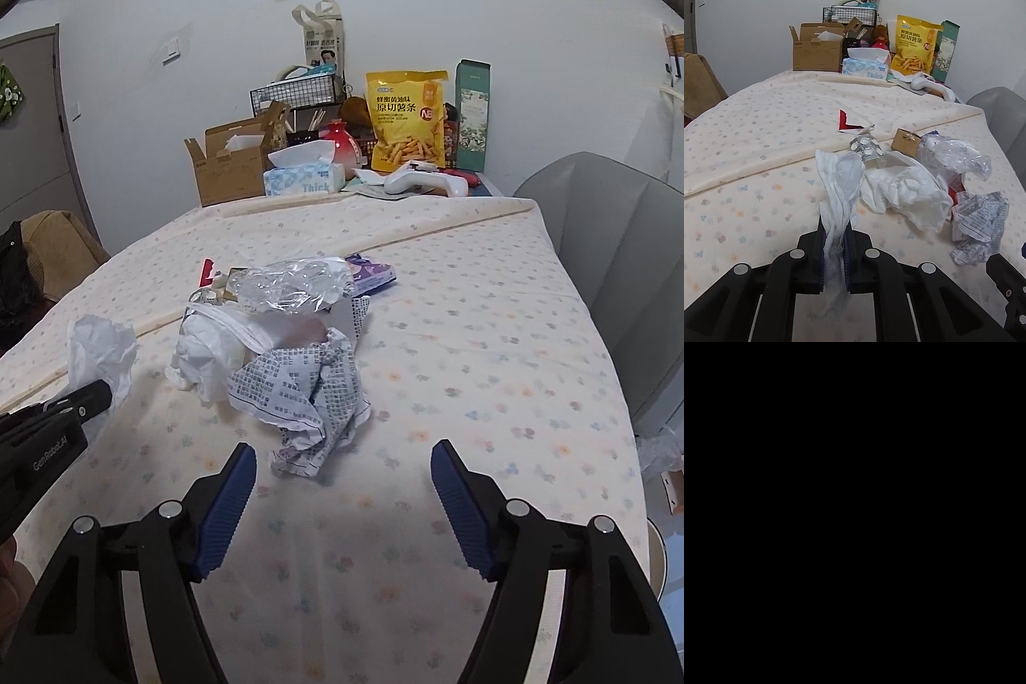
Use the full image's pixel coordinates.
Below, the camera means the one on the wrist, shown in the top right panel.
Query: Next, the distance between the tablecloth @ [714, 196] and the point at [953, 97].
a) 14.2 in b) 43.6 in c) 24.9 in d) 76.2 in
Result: c
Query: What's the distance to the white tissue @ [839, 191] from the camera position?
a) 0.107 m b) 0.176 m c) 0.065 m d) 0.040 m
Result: a
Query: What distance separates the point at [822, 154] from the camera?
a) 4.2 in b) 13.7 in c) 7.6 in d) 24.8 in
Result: a
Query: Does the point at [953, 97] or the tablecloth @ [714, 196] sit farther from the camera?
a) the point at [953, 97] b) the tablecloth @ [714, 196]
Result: a
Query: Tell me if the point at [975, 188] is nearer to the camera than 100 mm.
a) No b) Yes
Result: a
